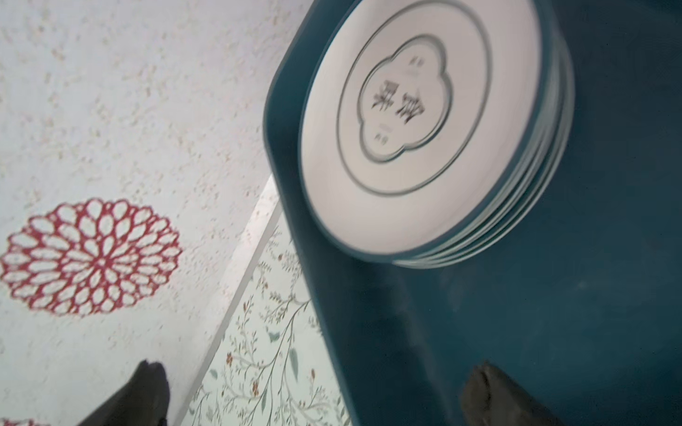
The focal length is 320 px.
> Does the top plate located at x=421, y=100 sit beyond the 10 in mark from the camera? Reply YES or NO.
NO.
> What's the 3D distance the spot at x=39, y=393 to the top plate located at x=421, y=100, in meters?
About 0.588 m.
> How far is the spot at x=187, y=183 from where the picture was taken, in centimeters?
About 35.3 cm.
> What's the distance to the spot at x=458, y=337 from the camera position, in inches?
About 8.3 in.
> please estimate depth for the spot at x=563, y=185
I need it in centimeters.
About 18.0 cm.
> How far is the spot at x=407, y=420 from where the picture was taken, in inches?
About 7.6 in.
